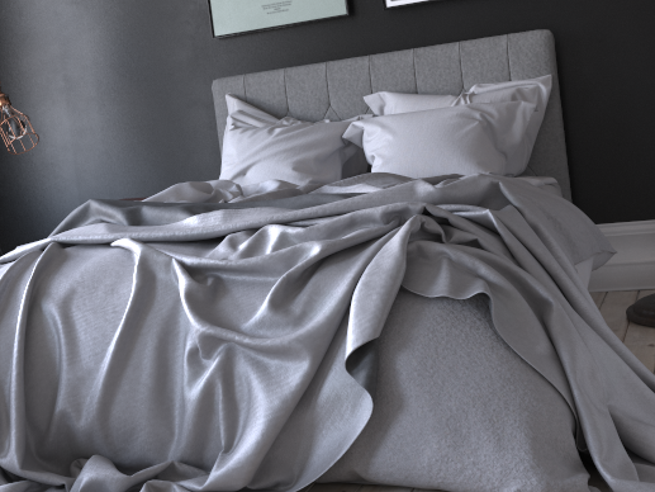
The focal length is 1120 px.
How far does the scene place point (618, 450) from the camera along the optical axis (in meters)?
2.97

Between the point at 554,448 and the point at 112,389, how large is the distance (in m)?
1.27

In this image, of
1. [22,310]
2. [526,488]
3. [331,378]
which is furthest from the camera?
[22,310]

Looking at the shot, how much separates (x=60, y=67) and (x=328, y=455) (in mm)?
4070

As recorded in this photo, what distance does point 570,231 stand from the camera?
14.7ft

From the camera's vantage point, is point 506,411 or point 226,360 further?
point 226,360

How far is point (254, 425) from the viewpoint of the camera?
10.2 feet

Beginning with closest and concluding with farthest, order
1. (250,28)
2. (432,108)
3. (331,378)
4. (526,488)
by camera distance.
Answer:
1. (526,488)
2. (331,378)
3. (432,108)
4. (250,28)

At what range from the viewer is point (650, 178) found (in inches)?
219

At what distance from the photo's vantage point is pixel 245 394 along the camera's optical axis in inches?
125

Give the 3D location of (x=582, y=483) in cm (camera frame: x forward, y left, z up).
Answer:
(283, -61, -57)

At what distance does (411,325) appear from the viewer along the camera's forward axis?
309 cm

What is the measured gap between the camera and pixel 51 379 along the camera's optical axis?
11.3 feet

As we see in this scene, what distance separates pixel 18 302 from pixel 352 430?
124 centimetres

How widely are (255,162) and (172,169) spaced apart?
110 centimetres

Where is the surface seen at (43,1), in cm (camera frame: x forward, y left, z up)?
(643, 167, 144)

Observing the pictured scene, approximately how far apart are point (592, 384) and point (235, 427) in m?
0.97

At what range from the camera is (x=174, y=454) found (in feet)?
10.8

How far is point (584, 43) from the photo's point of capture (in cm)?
556

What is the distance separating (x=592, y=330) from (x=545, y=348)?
0.23 metres

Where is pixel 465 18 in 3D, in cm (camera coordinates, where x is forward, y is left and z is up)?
(571, -69, 114)

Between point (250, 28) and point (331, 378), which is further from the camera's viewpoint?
point (250, 28)

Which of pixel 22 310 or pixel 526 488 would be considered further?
pixel 22 310
